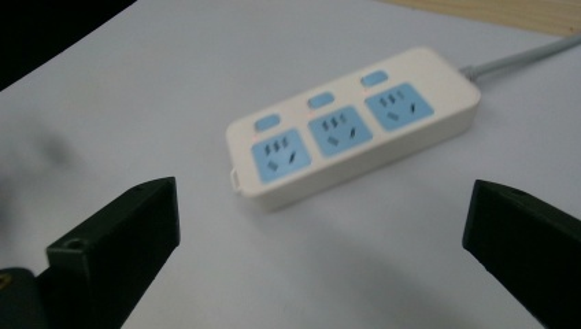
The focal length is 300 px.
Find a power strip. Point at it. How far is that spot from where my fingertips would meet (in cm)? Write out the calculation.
Where the fingertips would meet: at (313, 181), depth ≈ 11.2 cm
Power strip: at (350, 137), depth ≈ 19.1 cm
Forward = object depth − fingertip depth = 19.1 − 11.2 = 7.9 cm
Right of the fingertips ≈ 3.0 cm
Down from the fingertips ≈ -2.3 cm
Straight-line distance = √(forward² + right² + down²) = √(7.9² + 3.0² + (-2.3)²) = 8.8 cm
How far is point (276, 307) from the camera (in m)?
0.174
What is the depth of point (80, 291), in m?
0.057
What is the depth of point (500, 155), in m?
0.189
